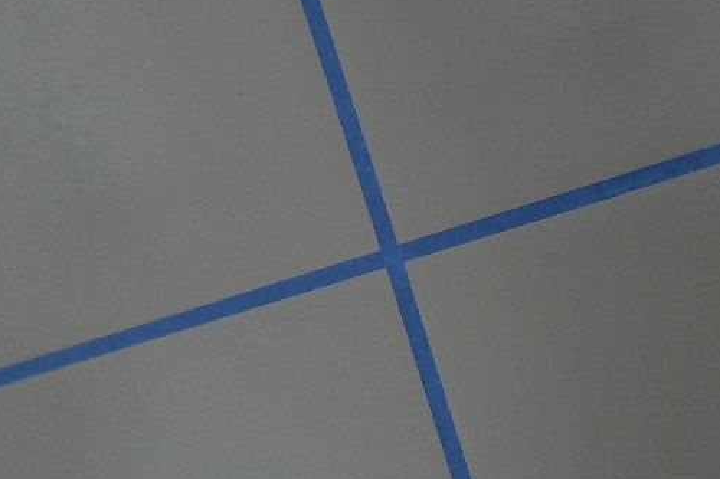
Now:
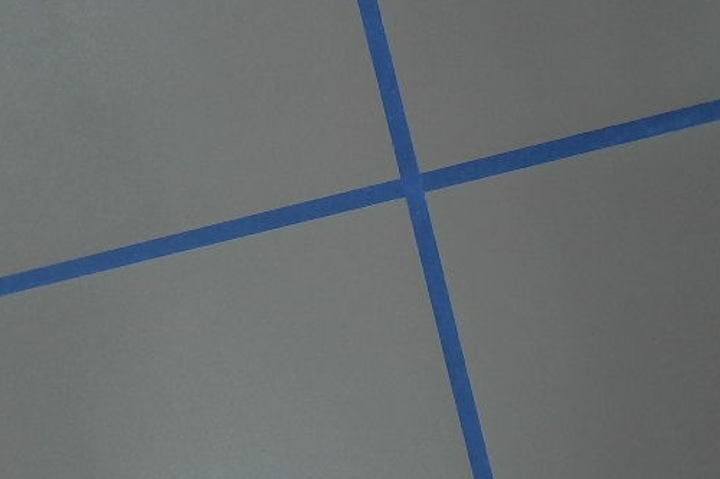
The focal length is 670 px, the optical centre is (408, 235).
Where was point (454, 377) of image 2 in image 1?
[445, 440]
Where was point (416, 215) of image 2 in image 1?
[398, 284]
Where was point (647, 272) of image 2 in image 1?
[623, 326]
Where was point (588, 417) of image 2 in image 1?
[578, 472]
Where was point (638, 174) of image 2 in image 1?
[607, 232]
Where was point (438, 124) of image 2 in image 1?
[413, 196]
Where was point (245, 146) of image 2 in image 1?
[230, 228]
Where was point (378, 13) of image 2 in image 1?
[348, 96]
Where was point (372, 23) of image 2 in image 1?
[344, 106]
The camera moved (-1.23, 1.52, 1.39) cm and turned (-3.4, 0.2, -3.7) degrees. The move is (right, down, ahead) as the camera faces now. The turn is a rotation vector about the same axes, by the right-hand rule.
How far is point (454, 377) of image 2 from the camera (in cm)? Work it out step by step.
Match in image 1: (445, 440)
Lens distortion: small
Without the rotation = (445, 440) rotated by (3.4, -0.2, 3.7) degrees = (430, 399)
Shift in x = 430 − 454 = -24 px
Pixels from centre = 430 − 408 = 22 px
Depth = (focal length × move right − pixels from centre × move ahead) ÷ shift = (670 × (-1.23) − 22 × 1.39) ÷ (-24) = (-824.1 − 30.58) ÷ (-24) = -854.68 ÷ (-24) = 35.6 cm
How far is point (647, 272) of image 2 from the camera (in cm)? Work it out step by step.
Match in image 1: (623, 326)
Lens distortion: small
Without the rotation = (623, 326) rotated by (3.4, -0.2, 3.7) degrees = (614, 299)
Shift in x = 614 − 647 = -33 px
Pixels from centre = 614 − 408 = 206 px
Depth = (focal length × move right − pixels from centre × move ahead) ÷ shift = (670 × (-1.23) − 206 × 1.39) ÷ (-33) = (-824.1 − 286.34) ÷ (-33) = -1110.44 ÷ (-33) = 33.6 cm
